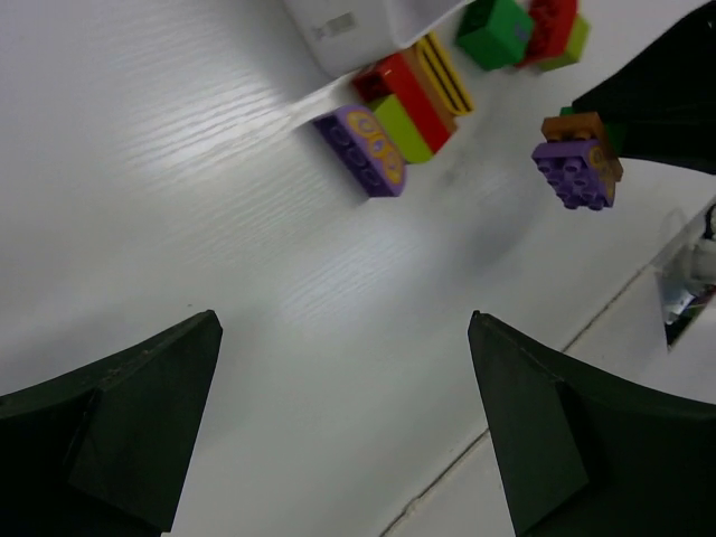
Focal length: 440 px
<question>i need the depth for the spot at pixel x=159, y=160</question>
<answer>22.3 cm</answer>
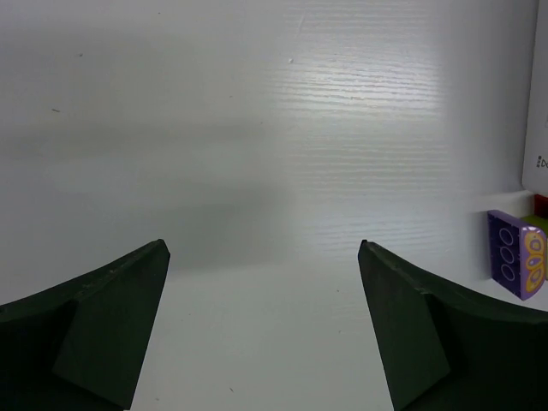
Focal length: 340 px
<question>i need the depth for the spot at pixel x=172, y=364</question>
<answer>26.0 cm</answer>
